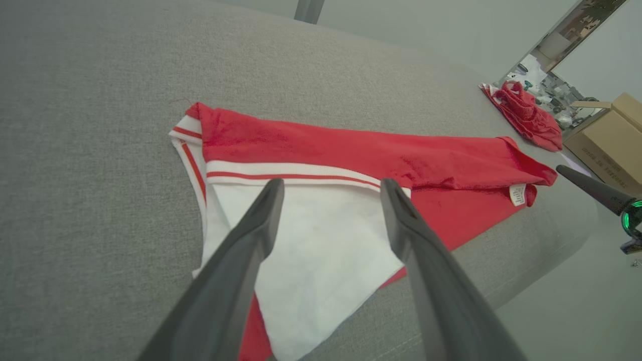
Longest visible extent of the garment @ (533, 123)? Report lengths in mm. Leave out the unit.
178
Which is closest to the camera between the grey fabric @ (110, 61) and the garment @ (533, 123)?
grey fabric
